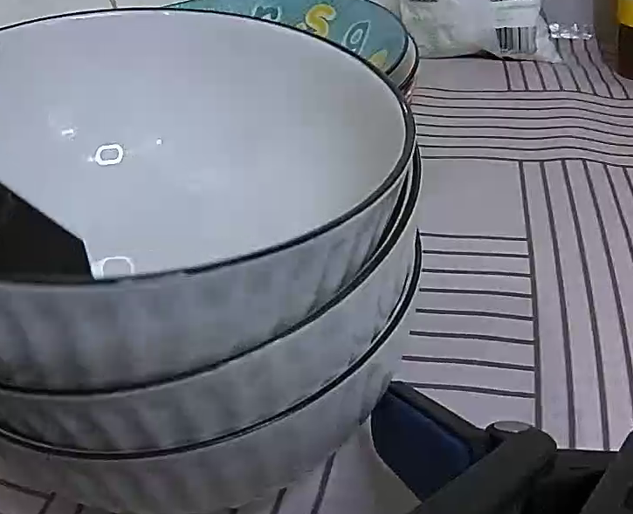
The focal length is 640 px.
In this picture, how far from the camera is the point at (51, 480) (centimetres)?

11.1 cm

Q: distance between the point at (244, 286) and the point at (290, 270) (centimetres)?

0.7 cm

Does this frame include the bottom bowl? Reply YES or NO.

YES

